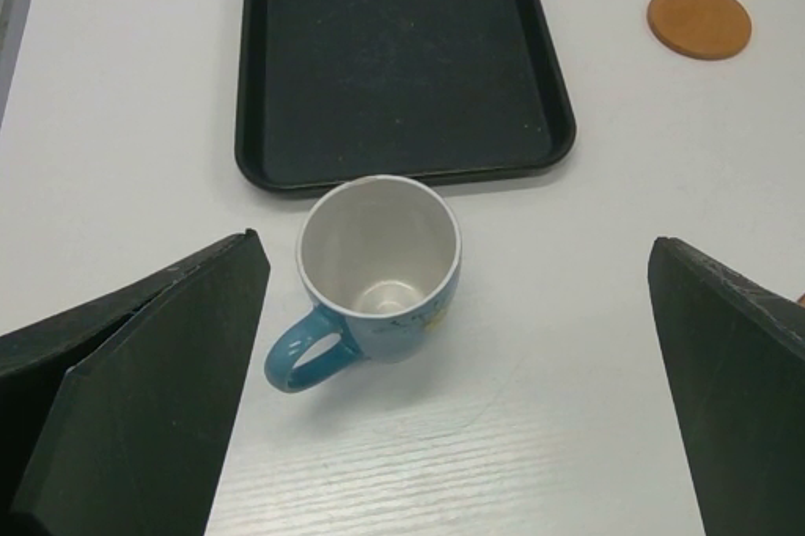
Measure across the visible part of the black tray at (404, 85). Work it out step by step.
Actual size ≈ 24.3 cm
Edge pixels: (243, 41), (548, 30)
Size in the image = √((548 - 243)² + (41 - 30)²) = 305 px
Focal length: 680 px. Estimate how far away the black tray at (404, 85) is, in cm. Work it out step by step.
Depth = focal length · actual size / size in the image = 680 · 24.3 / 305 = 54.2 cm
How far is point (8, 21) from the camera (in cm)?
58.2
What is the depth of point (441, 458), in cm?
38.7
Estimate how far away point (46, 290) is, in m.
0.430
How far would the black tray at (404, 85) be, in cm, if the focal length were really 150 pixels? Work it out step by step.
Depth = focal length · actual size / size in the image = 150 · 24.3 / 305 = 12.0 cm
